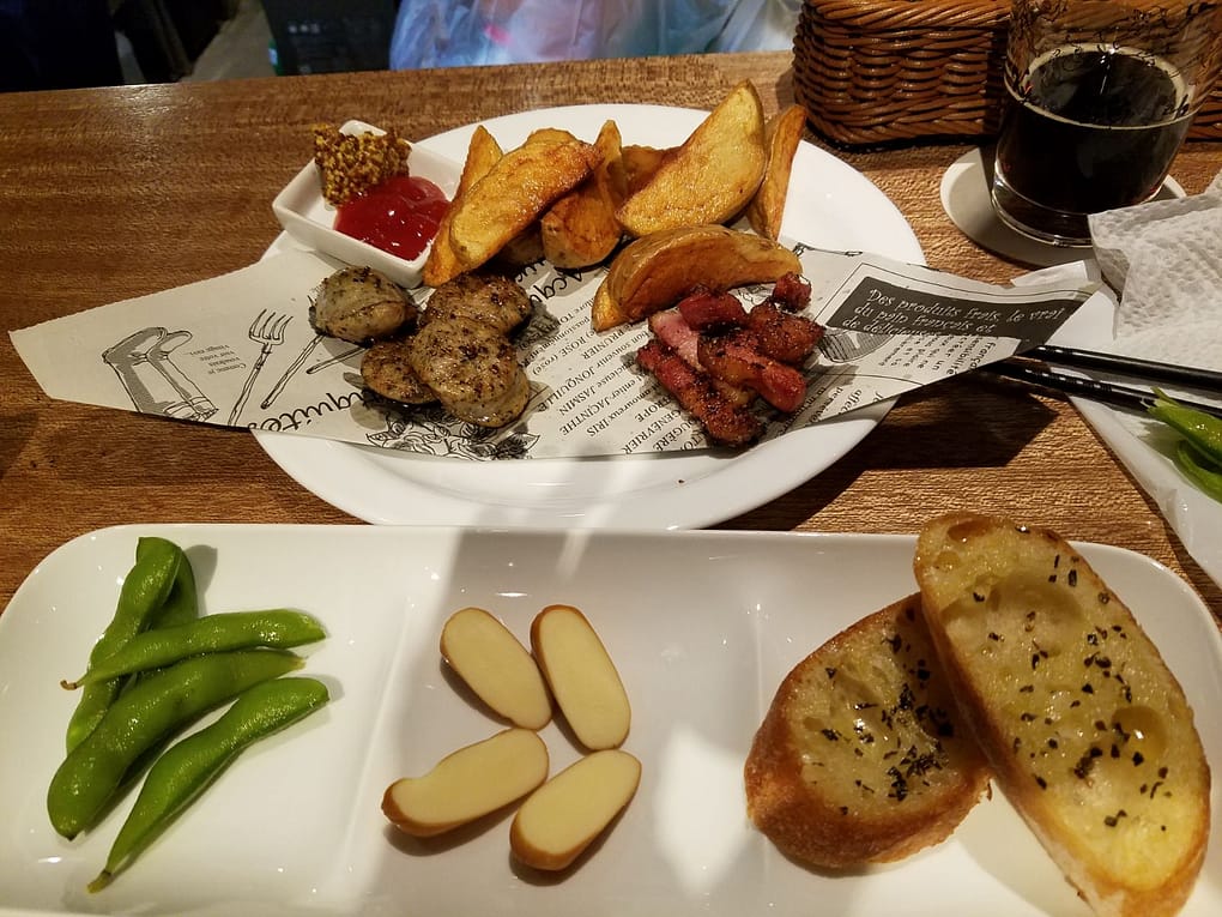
> What's the camera depth reading for the dark beverage in glass?
[1] 60.0 cm [2] 36.6 cm [3] 22.4 cm
2
> Estimate the distance from the camera to the spot at pixel <847, 547>.
[1] 46.6 cm [2] 28.4 cm
2
> How far off is the toasted baguette slice located at <863, 749> from whoever took this picture?
[1] 25.4 cm [2] 15.0 cm
1
> How far do you reckon the green bean pod located at <205, 640> is from the dark beverage in glass located at <1087, 137>?
[1] 19.4 cm [2] 57.3 cm [3] 33.4 cm [4] 11.3 cm
3
> i need the depth for the spot at pixel <1022, 697>
[1] 5.6 cm [2] 11.6 cm [3] 24.3 cm
3
